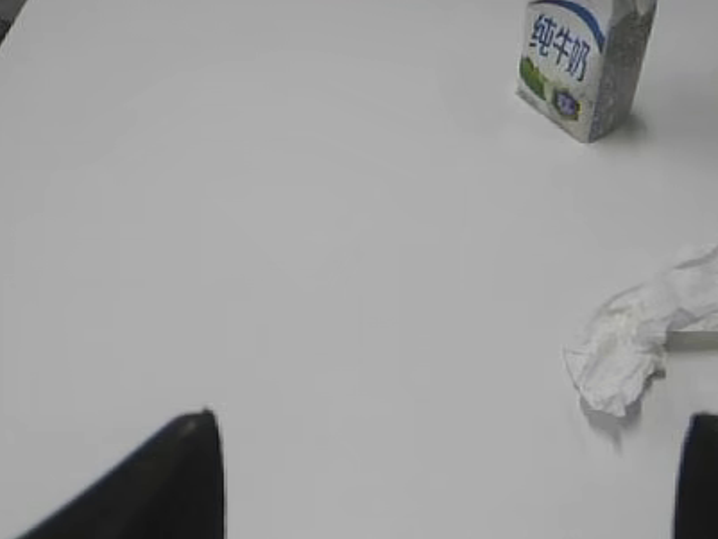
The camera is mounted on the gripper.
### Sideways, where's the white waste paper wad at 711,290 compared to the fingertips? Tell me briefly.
Something like 132 mm to the right.

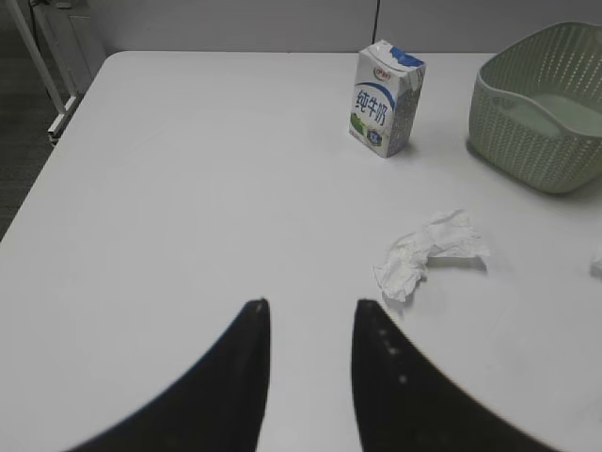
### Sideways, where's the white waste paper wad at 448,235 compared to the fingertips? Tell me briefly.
Something like 130 mm to the right.

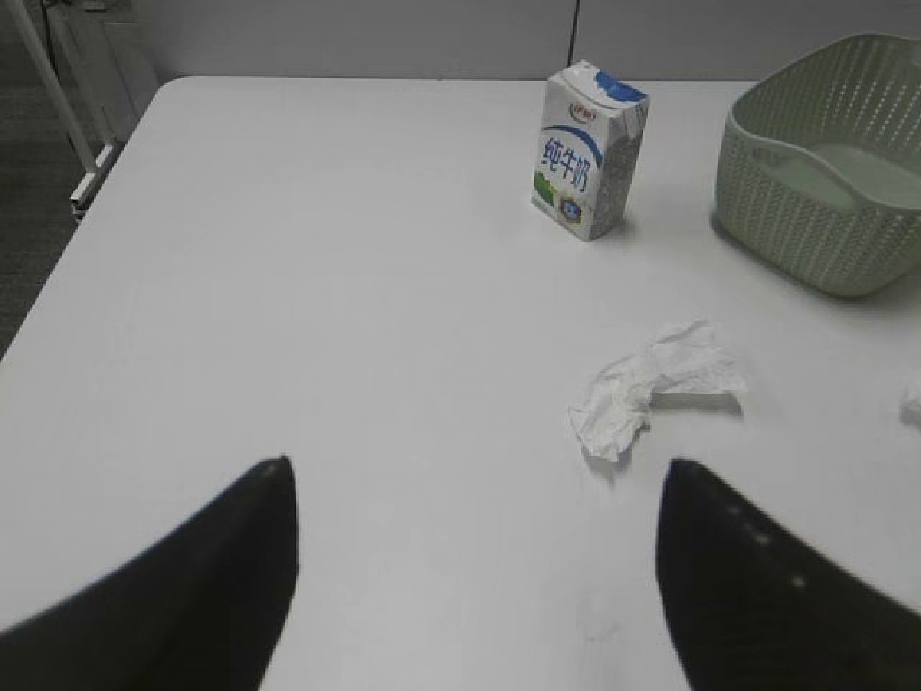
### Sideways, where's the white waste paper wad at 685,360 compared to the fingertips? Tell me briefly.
Something like 130 mm to the right.

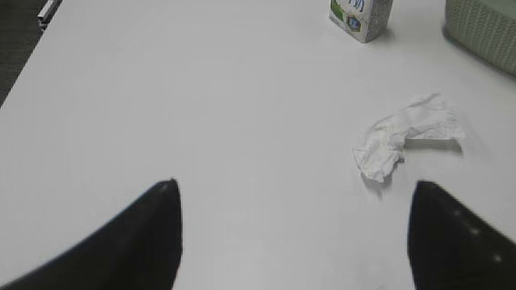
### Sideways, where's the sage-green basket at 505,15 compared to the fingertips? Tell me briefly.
Something like 213 mm to the right.

